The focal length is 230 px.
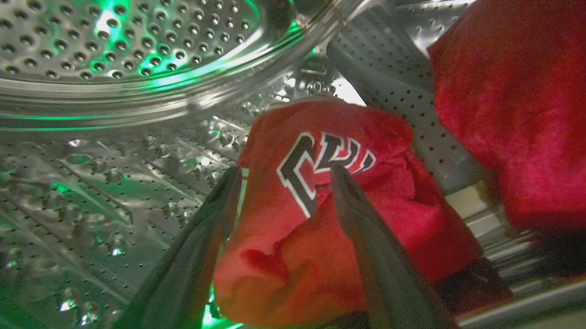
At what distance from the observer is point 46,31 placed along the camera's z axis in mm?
198

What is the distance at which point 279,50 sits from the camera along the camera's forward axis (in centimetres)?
28.6

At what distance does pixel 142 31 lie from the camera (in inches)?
9.06

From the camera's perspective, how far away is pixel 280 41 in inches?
11.16

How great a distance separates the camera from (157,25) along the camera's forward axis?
0.235m

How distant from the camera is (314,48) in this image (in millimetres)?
285

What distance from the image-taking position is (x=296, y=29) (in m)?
0.277

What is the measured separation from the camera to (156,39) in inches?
9.46
